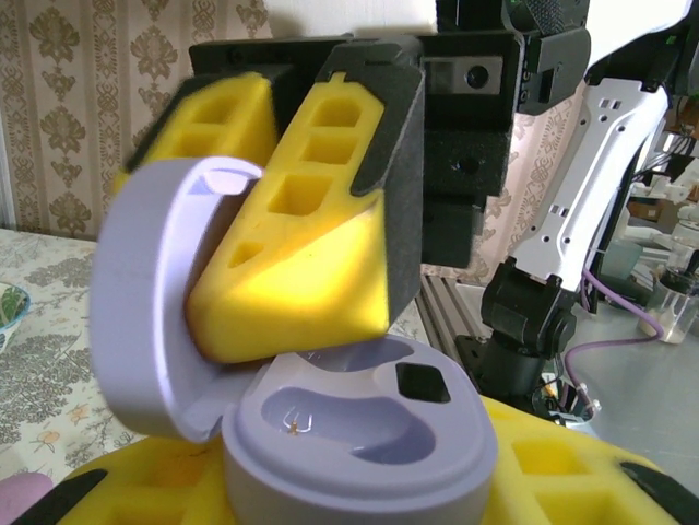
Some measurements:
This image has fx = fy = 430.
How far from the lilac charging case near 360,439 is point 225,283? Give it in cm. Answer in JSON. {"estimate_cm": 3.2}
Between point 45,179 and point 52,386, how far is it? Give it in cm. Answer in JSON. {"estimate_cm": 46.3}
Depth to the lilac charging case near 360,439, please. Give it in cm. Answer in JSON. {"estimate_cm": 6.3}
Give the range difference of point 52,386 relative to point 225,283. Give it in cm. Answer in JSON. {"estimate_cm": 31.6}
